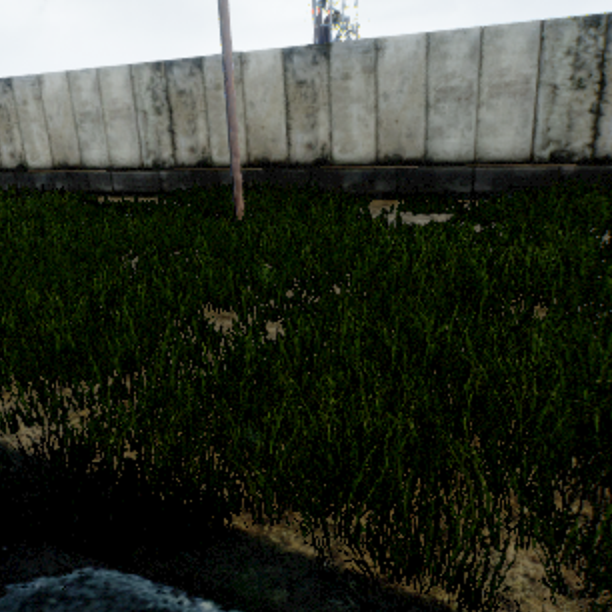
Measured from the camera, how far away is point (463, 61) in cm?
1519

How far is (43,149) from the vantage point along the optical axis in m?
20.8

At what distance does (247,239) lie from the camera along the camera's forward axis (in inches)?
445

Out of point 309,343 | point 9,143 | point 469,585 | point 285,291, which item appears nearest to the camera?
point 469,585

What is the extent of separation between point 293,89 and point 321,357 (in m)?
12.3

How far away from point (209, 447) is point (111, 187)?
55.0 feet

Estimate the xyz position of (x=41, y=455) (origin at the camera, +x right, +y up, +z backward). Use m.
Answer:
(-2.08, -1.17, -4.79)

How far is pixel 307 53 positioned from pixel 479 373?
13.2 metres

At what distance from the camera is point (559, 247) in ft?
29.5

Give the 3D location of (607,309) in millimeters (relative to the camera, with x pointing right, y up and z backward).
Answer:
(3259, -53, -7290)

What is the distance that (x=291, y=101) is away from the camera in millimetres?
17039

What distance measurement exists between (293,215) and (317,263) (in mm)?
3917

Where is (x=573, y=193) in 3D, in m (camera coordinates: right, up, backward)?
(5.47, 2.30, -13.90)

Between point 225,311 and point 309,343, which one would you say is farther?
point 225,311

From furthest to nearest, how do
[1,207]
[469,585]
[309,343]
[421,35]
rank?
1. [1,207]
2. [421,35]
3. [309,343]
4. [469,585]

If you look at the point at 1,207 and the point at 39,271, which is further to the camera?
the point at 1,207

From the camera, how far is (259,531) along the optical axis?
409cm

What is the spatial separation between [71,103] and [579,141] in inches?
570

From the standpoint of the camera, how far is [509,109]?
595 inches

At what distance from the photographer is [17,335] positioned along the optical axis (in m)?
7.28

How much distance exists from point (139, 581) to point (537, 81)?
14294 mm

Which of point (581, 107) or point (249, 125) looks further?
point (249, 125)

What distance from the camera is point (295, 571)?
373 centimetres
